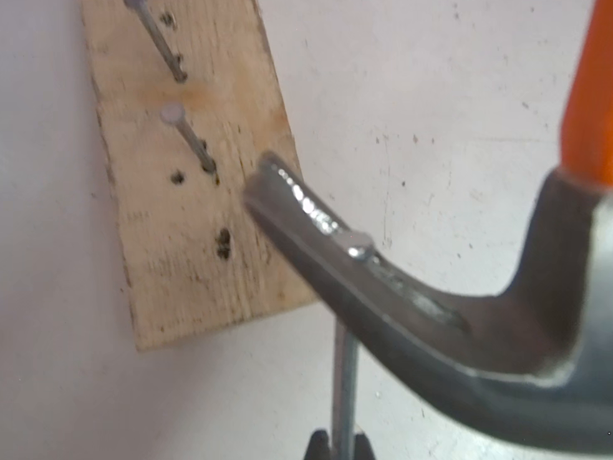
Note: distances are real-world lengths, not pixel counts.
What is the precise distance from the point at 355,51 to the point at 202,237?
13.0 centimetres

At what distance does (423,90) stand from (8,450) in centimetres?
25.8

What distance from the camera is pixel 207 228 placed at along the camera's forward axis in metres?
0.175

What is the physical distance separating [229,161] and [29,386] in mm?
137

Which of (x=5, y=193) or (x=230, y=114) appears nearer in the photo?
(x=230, y=114)

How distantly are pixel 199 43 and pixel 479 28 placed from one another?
154mm

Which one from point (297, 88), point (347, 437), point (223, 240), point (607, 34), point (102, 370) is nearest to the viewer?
point (607, 34)

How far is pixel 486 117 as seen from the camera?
21.9cm

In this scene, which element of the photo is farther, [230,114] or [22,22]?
[22,22]

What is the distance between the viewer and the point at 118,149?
0.183m

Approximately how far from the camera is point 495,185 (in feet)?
0.695

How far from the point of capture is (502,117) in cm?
21.9

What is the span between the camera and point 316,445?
0.293 feet

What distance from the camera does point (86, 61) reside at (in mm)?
235

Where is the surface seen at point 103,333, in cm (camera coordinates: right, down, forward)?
(-9.6, 4.6, 20.8)

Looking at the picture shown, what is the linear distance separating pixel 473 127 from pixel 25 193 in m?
0.234

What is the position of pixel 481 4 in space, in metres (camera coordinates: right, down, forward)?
(0.101, -0.122, 0.232)

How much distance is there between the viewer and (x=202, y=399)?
0.200 m

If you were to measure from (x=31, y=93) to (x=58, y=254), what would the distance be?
8.5 cm

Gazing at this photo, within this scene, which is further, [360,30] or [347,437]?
[360,30]

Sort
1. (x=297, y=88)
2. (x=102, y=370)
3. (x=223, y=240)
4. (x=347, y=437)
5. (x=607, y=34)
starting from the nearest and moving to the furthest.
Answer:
(x=607, y=34)
(x=347, y=437)
(x=223, y=240)
(x=102, y=370)
(x=297, y=88)

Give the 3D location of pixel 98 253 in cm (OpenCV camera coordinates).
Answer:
(-10.2, 1.1, 21.5)

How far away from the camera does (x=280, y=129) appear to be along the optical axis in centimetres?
18.1
